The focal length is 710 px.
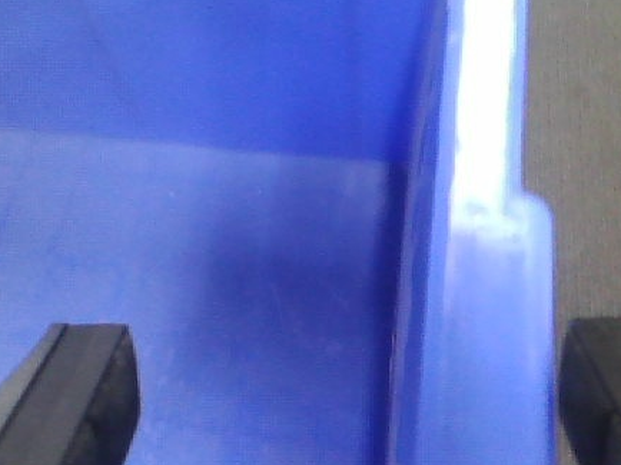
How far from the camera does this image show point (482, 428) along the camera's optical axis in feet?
0.351

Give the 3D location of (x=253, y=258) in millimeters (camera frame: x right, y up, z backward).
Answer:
(-26, -12, -324)

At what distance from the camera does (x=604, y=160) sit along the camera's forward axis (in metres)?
0.355

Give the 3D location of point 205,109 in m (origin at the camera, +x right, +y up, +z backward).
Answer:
(-0.047, 0.055, -0.317)

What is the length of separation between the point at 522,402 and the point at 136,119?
0.871 feet

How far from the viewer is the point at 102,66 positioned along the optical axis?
0.985ft

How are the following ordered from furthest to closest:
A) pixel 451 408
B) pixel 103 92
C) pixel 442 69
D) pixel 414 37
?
pixel 103 92
pixel 414 37
pixel 442 69
pixel 451 408

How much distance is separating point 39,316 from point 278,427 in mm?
115

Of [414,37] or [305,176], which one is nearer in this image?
[414,37]

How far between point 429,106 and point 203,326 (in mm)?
174

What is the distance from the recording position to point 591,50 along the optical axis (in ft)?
1.266

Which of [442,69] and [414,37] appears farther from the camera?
[414,37]

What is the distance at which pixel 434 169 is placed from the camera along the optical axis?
0.133 metres

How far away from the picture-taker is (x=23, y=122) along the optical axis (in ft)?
1.160

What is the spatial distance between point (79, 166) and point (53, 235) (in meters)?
0.037

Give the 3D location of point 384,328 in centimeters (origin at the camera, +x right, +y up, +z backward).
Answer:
(3.1, -4.1, -30.5)

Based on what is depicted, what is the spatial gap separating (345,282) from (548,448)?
212mm

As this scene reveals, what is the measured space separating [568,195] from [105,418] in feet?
0.962

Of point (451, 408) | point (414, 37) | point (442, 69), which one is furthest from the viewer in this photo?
point (414, 37)

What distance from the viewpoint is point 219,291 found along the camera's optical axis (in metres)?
0.318

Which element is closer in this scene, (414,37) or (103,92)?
(414,37)

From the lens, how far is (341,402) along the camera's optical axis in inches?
11.59

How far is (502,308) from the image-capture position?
4.52 inches
